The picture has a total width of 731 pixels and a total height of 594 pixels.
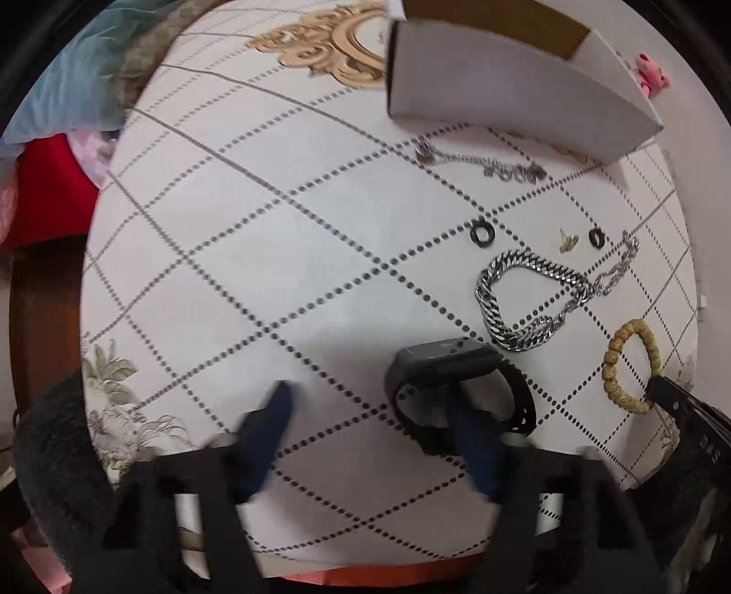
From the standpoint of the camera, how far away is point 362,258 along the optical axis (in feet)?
0.42

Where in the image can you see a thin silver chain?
(484, 165)

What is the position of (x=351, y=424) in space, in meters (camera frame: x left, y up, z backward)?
(0.007, -0.053, -0.124)

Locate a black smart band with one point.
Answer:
(447,363)

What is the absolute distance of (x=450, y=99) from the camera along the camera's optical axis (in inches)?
4.54

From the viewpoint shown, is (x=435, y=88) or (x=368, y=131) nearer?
(x=435, y=88)

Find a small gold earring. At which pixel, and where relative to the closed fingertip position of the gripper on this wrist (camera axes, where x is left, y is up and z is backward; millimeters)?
(568, 241), offset (-118, 75, 0)

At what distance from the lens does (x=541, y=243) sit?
5.13 inches

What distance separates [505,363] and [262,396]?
11.8 cm

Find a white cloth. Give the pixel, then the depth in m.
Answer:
(273, 228), 0.129 m

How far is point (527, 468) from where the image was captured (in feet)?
0.20

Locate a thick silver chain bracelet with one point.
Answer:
[525,297]

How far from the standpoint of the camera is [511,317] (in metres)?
0.13

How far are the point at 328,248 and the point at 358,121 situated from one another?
0.08m

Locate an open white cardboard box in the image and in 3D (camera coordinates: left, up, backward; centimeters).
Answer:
[516,95], at (-8.0, 11.5, -10.1)

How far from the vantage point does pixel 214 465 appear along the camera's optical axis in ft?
0.21

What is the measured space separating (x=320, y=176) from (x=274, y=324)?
0.08 metres

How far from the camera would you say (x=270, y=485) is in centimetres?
12.0

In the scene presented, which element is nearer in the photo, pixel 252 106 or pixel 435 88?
pixel 435 88

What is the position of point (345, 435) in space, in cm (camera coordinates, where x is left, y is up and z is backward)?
(1.0, -5.9, -12.3)

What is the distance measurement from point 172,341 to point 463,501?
0.18 metres

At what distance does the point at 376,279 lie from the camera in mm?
128

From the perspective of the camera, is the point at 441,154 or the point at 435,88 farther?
the point at 441,154
